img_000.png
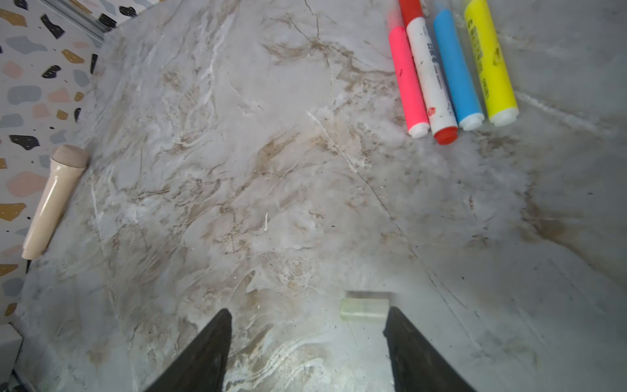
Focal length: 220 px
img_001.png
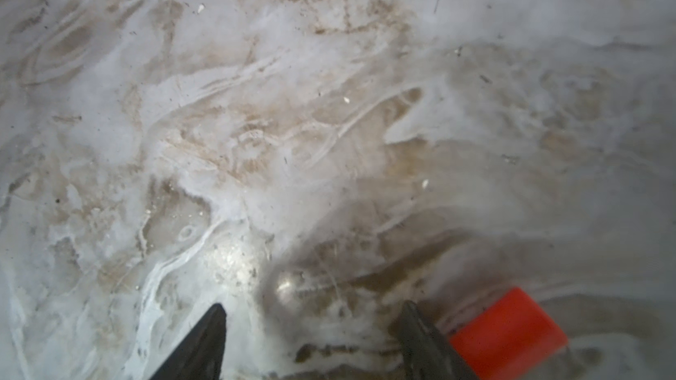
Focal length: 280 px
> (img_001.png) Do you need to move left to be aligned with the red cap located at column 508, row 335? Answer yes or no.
No
